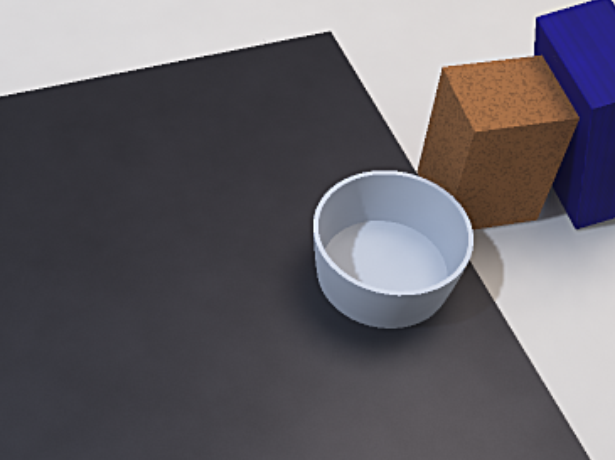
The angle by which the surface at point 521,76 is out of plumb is 90 deg.
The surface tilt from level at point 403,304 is 84 deg.
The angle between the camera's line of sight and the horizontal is 50 deg.
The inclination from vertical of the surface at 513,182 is 0 deg.
